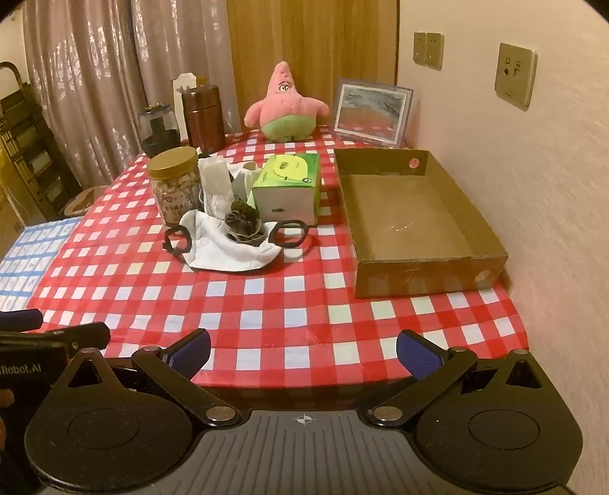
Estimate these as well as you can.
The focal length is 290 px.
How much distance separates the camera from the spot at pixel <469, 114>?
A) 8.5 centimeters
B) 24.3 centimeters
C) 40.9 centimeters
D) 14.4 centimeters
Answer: C
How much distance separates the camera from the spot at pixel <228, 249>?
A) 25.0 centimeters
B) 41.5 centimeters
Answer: B
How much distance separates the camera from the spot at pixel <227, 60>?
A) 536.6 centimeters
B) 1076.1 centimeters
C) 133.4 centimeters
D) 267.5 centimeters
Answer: C
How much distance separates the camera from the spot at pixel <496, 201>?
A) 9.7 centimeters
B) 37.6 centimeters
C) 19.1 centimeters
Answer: B
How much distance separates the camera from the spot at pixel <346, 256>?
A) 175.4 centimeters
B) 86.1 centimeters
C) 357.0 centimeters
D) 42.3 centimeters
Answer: D
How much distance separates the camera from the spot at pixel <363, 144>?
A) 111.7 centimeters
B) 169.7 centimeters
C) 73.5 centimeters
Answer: C
